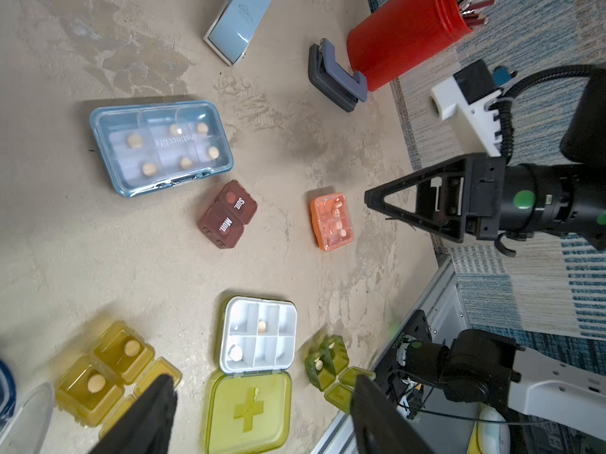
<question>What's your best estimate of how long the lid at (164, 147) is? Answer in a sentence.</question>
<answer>I'd guess 4.4 inches.</answer>
